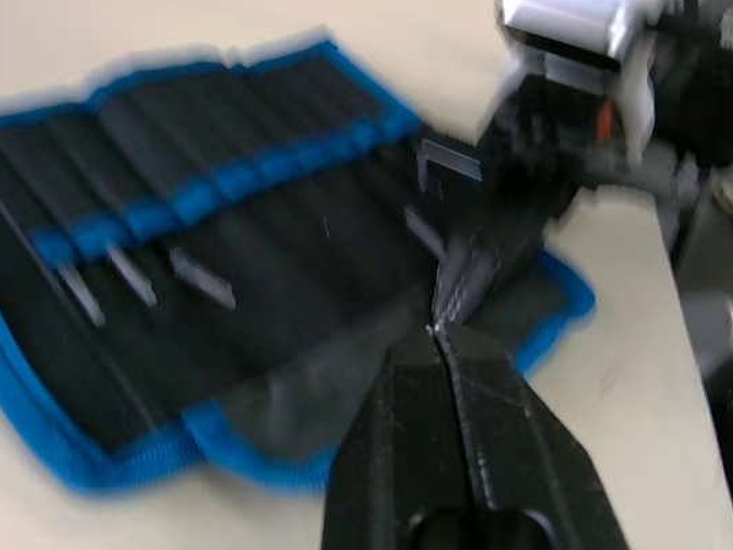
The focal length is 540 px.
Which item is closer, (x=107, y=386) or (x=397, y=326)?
(x=107, y=386)

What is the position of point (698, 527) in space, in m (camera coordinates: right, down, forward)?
(0.111, 0.085, 0.171)

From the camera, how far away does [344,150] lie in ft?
0.788

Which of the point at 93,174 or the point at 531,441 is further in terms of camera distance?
the point at 93,174

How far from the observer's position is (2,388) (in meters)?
0.142

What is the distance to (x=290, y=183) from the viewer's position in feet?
0.722

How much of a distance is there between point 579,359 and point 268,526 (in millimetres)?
127

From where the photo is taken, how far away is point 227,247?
193 mm

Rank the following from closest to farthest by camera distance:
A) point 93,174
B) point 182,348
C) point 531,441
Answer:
1. point 531,441
2. point 182,348
3. point 93,174

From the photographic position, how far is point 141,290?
0.174 m

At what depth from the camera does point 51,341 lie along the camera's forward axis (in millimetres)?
155

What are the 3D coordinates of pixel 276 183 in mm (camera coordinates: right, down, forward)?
(-36, -37, 218)

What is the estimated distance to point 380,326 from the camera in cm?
18.2

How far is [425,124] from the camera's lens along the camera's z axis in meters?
0.268

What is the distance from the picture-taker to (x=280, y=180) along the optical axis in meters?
0.219

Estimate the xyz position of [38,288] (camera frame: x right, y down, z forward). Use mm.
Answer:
(-100, 4, 165)

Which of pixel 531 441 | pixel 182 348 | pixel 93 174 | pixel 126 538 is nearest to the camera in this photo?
pixel 531 441

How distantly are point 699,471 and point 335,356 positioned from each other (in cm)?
13.9

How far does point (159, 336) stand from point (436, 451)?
4.99 inches

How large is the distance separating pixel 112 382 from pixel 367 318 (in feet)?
0.263

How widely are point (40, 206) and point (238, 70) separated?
0.119m

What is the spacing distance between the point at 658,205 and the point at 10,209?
0.228 metres

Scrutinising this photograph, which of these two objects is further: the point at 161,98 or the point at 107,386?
the point at 161,98
